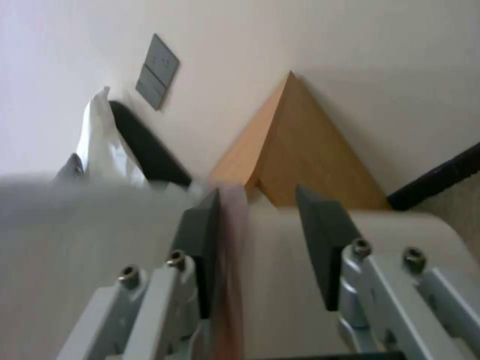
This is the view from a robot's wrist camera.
width (the grey wall switch at 160,65) = 98 millimetres.
measured depth of the grey wall switch at 160,65 = 705 millimetres.
